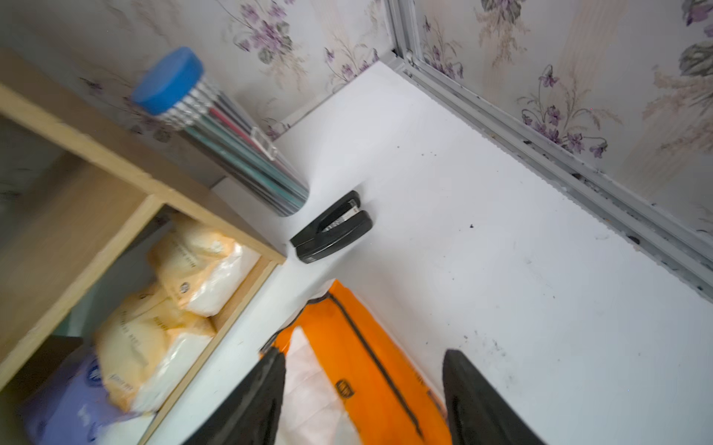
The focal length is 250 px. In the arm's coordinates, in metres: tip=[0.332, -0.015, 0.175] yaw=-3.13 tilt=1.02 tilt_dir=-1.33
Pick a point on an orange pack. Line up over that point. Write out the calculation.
Orange pack: at (370, 366)
Going straight down, the gripper lands at: (409, 369)
Offset right in the image ≈ -0.026 m
Offset up in the image ≈ 0.001 m
Image right, in the arm's axes = (cos(yaw), sin(yaw)) = (cos(-3.13), sin(-3.13)) = (-1.000, -0.012)
Image up, in the arm's axes = (-sin(yaw), cos(yaw)) = (0.012, -1.000)
Move = offset right × image right + offset up × image up = -0.026 × (-1.000, -0.012) + 0.001 × (0.012, -1.000) = (0.026, -0.001) m
New position = tip + move = (0.332, -0.015) + (0.026, -0.001) = (0.358, -0.016) m
Length of the move = √(0.026² + (-0.001)²) = 0.026 m
Lined up to begin with (within 0.02 m)? 0.026 ≥ 0.02, so no
